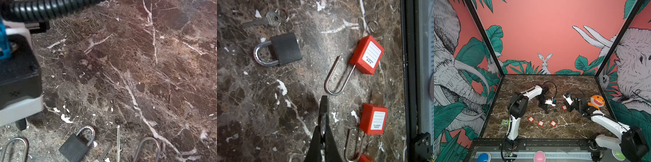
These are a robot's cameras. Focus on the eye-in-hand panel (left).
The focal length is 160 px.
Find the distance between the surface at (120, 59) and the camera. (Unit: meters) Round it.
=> About 0.29 m.
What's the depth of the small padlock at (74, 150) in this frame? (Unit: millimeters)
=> About 209 mm.
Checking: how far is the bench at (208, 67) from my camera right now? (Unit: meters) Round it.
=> About 0.28 m.
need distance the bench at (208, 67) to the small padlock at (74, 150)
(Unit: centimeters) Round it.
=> About 26 cm.
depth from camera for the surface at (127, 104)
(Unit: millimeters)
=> About 249 mm.
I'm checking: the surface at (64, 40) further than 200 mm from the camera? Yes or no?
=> Yes.
